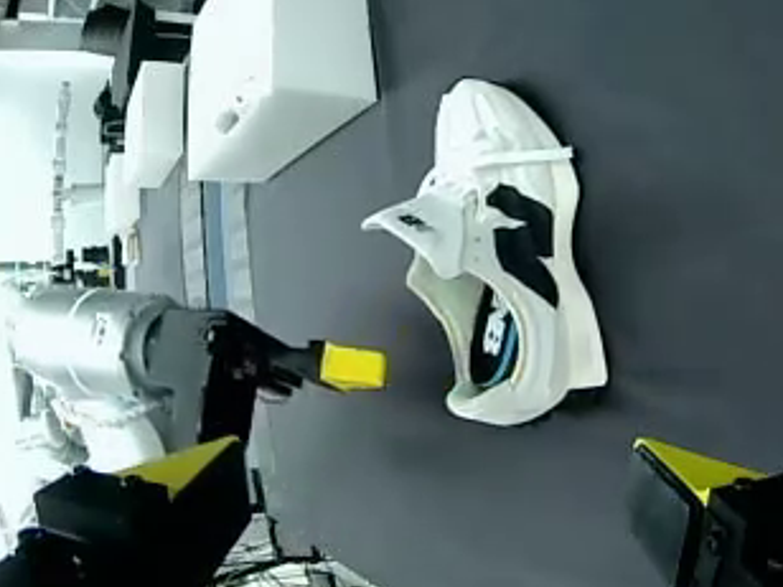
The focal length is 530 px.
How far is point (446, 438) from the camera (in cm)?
55.8
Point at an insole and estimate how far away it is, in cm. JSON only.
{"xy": [494, 339], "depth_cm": 39.3}
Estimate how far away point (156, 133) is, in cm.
145.4
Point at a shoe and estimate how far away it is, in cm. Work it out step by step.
Position in the image: (489, 219)
Edge pixels: (412, 289), (576, 213)
Size in pixels = sqrt((576 - 412)**2 + (289 - 213)**2) = 181 px
Physical size ~ 14.2 cm
Depth = focal length * physical size / size in pixels = 530 * 14.2 / 181 = 41.6 cm
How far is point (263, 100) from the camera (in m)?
0.565
